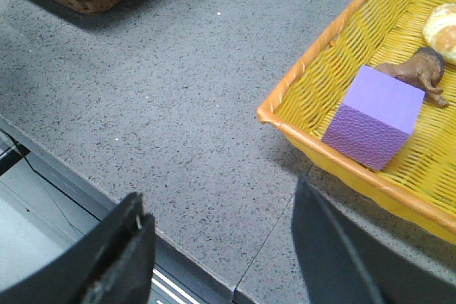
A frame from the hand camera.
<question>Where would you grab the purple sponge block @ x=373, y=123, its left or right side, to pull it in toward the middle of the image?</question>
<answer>left</answer>
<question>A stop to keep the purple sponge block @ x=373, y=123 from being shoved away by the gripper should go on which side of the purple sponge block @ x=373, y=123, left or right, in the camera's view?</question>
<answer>right</answer>
